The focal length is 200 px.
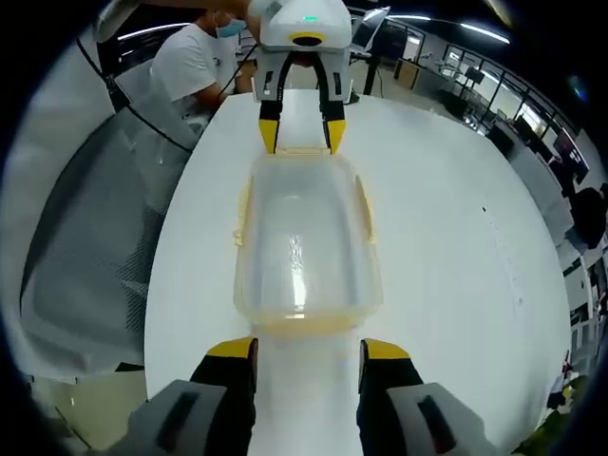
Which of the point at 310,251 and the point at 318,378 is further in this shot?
the point at 310,251

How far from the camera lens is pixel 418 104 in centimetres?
236.5

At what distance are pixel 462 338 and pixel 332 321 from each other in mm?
185

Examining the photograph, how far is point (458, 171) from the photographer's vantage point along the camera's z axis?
35.2cm

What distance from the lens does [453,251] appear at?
24.4 cm

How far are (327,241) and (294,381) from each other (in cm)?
16.3

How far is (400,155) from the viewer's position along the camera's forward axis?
347 mm

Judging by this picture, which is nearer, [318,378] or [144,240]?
[318,378]

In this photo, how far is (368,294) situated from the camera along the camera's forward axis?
21.0 cm

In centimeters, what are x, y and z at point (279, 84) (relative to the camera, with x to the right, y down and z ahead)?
(-2.7, -16.4, 16.1)

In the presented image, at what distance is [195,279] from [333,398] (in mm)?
202

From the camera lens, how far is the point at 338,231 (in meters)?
0.248

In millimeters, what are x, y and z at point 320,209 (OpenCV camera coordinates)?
(21, -41, 263)

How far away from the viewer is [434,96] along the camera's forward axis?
276.0 centimetres

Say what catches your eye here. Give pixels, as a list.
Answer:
- clear plastic food container (304,237)
- grey chair (86,247)
- white shirt (199,62)

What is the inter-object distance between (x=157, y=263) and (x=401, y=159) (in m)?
0.451

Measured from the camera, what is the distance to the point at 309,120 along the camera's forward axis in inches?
15.35

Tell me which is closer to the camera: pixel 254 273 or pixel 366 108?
pixel 254 273
